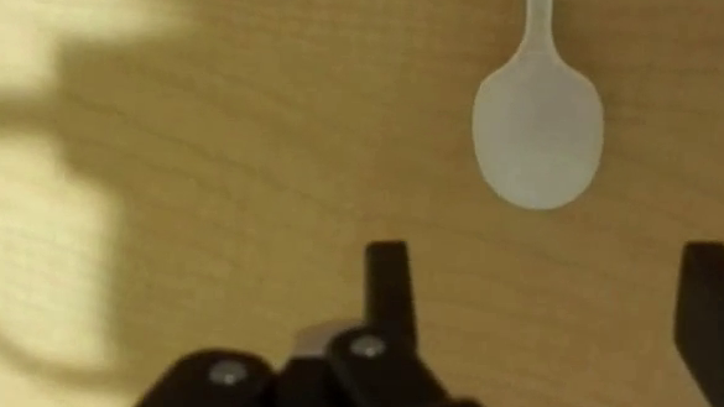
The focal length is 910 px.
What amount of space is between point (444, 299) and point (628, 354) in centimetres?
5.4

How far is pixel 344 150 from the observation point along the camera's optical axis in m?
0.26

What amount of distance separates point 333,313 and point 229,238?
4.0cm

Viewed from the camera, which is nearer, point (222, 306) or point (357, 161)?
point (357, 161)

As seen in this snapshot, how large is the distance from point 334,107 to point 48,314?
126mm

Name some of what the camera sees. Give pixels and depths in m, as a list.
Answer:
- white plastic spoon (538, 125): 0.246 m

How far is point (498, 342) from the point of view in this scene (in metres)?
0.27

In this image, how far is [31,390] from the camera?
0.32m

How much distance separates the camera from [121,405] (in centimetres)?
30.9

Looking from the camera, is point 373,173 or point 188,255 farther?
point 188,255

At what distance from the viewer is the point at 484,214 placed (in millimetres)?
258

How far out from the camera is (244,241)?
281mm

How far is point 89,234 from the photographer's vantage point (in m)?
0.30

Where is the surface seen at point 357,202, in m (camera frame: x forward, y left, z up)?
(0.267, 0.001, 0.000)

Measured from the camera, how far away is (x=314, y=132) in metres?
0.27

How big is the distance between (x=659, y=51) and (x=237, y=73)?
0.389 ft

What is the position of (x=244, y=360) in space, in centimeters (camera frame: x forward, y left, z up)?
(11.9, 1.5, -2.1)

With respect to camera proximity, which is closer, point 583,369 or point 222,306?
point 583,369
